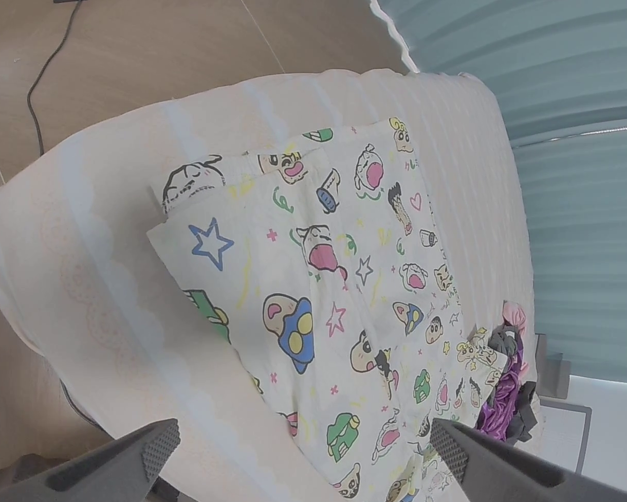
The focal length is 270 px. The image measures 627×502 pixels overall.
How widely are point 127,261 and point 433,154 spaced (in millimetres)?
436

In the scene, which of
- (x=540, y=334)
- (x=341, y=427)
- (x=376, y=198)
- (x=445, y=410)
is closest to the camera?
(x=341, y=427)

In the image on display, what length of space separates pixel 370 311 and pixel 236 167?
0.560 ft

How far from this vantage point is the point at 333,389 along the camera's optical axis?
0.197 meters

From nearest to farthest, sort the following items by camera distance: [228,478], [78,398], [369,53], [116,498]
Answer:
[116,498] < [78,398] < [228,478] < [369,53]

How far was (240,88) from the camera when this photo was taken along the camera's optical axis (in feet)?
0.706

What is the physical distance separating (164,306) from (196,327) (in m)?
0.023

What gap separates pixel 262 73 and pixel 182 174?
0.774 meters

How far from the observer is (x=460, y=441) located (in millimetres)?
64

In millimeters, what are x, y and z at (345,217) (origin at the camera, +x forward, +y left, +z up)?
(241, -29, 30)

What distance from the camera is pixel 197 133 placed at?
0.174m

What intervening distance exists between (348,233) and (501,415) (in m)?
0.609

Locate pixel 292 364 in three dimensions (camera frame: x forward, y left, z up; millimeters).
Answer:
(176, 15, -79)

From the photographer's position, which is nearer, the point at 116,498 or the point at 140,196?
the point at 116,498

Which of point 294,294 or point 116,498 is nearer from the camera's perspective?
point 116,498

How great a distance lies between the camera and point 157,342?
13.2 cm

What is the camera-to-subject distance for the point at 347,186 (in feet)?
0.823

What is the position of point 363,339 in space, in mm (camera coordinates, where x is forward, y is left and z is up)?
(220, -43, -75)

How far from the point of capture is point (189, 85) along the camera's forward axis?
594 millimetres

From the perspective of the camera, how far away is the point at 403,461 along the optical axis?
26.6cm

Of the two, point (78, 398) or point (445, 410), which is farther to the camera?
point (445, 410)

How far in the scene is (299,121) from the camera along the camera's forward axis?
0.767 feet

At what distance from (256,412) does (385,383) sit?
13.3cm
